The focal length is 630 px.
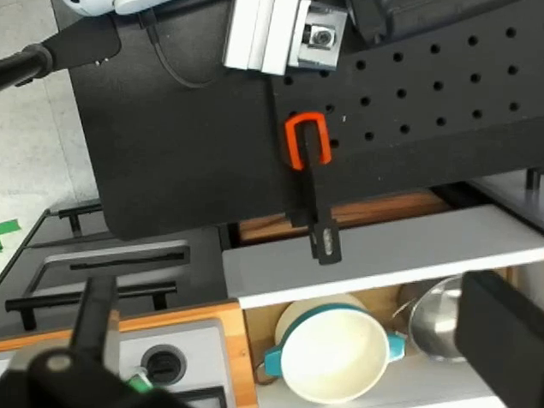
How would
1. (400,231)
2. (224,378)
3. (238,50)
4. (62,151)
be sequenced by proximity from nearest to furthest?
(238,50) → (224,378) → (400,231) → (62,151)

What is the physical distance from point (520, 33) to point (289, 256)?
0.432m

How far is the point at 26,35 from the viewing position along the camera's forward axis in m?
1.196

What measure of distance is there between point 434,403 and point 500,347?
2.158 ft

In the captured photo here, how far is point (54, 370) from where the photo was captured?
0.347ft

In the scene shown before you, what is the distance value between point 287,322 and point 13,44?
0.819 meters

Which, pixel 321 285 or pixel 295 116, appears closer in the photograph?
pixel 295 116

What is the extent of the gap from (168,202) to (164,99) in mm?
81

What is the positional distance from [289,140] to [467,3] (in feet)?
0.472

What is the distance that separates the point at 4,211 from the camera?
1226 mm

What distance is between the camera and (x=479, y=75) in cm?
48.5

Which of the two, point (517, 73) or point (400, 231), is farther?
point (400, 231)

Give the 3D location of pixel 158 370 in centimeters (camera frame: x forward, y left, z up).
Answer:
(65.8, 12.1, -17.9)

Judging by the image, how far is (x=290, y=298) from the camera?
0.738 m

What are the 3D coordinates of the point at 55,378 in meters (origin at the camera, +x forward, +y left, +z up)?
(0.103, 0.037, -0.030)

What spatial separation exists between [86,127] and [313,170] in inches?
6.87

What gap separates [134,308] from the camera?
748 mm

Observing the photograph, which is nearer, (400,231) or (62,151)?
(400,231)

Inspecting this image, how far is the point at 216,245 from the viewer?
92.5 cm

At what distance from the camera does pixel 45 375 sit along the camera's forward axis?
0.341 feet

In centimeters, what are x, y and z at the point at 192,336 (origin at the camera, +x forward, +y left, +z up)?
(65.7, 8.5, -14.1)

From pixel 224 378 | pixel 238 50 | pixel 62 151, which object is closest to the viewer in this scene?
pixel 238 50

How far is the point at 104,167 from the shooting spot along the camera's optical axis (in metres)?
0.480
